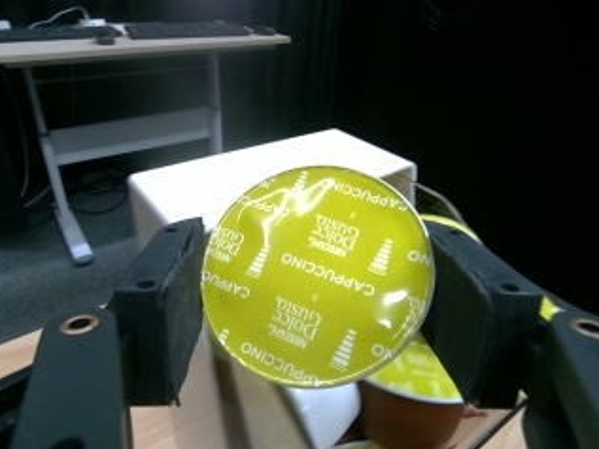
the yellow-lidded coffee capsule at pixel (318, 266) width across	0.051 m
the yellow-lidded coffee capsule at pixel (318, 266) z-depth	0.090 m
